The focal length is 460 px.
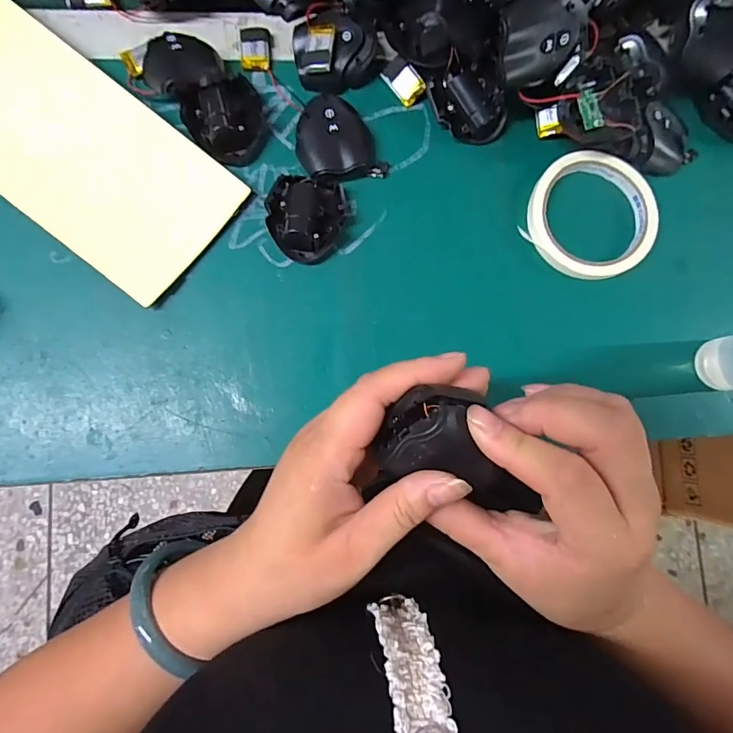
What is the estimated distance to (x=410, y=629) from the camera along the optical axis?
0.654ft

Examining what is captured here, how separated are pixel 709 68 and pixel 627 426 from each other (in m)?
0.340

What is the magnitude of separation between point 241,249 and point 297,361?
0.293ft

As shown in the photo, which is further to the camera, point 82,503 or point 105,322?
point 82,503

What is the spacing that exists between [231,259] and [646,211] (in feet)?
1.011

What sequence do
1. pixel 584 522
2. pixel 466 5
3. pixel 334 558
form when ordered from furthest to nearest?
pixel 466 5 → pixel 334 558 → pixel 584 522

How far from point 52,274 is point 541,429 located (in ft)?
1.063

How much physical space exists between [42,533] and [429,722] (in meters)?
1.105

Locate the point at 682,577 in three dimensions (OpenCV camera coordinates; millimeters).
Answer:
(739, 493, 1063)

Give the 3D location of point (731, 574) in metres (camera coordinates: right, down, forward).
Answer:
(0.849, 0.483, 1.059)

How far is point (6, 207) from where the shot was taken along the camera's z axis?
1.010 ft

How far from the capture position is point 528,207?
341mm

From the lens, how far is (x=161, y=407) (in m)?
0.309

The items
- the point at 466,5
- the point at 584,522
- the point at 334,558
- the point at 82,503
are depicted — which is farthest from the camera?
the point at 82,503

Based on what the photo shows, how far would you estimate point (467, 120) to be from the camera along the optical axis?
32.7cm

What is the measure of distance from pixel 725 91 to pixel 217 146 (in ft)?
1.244

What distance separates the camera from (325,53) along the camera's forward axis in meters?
0.314

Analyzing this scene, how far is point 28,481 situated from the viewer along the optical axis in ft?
0.983

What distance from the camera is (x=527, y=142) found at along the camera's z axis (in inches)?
13.66

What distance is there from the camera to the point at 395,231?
1.100 ft

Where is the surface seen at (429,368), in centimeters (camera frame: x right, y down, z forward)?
(2.8, 0.1, 20.1)

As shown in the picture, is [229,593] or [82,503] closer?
[229,593]

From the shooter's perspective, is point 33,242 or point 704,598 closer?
point 33,242
